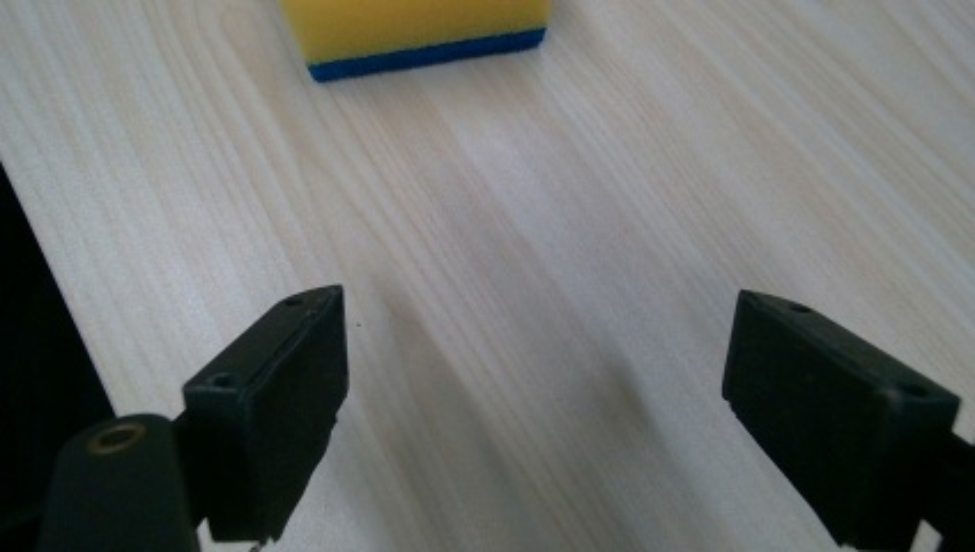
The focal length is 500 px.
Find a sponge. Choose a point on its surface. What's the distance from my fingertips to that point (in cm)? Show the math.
Where the fingertips would meet: at (526, 304), depth ≈ 11.2 cm
Sponge: at (364, 37), depth ≈ 13.1 cm
Ahead = object depth - fingertip depth = 13.1 - 11.2 = 1.9 cm
Right of the fingertips ≈ -4.1 cm
Down from the fingertips ≈ -6.9 cm
Distance = √(ahead² + right² + down²) = √(1.9² + (-4.1)² + (-6.9)²) = 8.2 cm
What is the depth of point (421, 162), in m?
0.140
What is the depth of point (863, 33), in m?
0.159
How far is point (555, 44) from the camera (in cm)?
15.3
